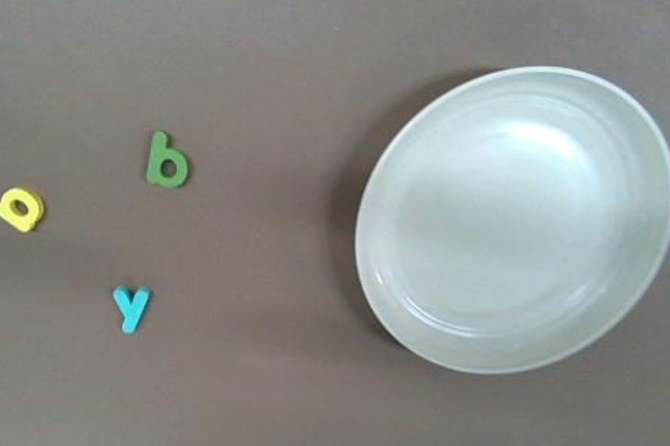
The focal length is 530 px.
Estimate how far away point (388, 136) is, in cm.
32.7
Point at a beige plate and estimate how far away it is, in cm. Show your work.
Location: (517, 219)
Endpoints: (396, 339), (634, 101)
Size in pixels = √((634 - 396)² + (339 - 101)²) = 337 px
Physical size ≈ 19.8 cm
Distance from the camera = focal length · physical size / size in pixels = 530 · 19.8 / 337 = 31.1 cm
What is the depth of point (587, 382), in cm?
39.5
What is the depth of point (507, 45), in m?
0.309
